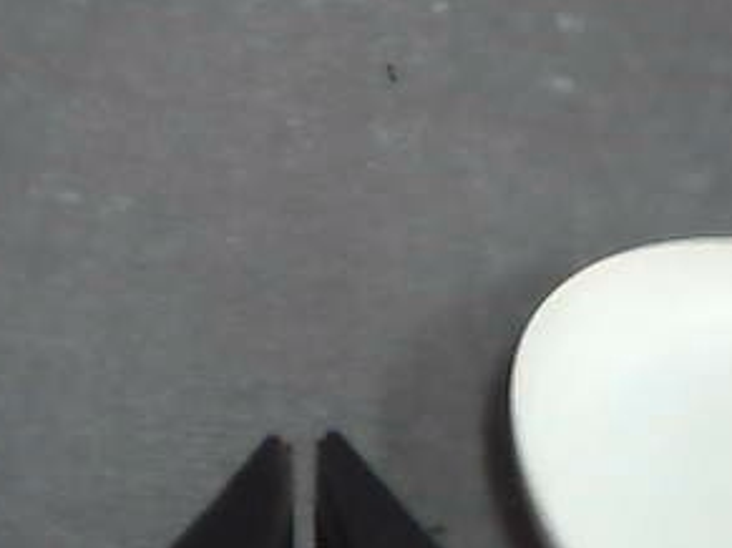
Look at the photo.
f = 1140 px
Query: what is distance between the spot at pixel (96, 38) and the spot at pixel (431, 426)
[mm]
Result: 236 millimetres
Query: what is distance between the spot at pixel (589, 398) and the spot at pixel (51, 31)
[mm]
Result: 269 millimetres
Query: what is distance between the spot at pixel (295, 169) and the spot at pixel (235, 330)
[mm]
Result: 93 millimetres
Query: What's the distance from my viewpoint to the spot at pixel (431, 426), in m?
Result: 0.310 metres
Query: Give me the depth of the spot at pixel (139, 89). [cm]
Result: 42.8 centimetres
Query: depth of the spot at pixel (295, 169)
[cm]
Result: 40.0 centimetres
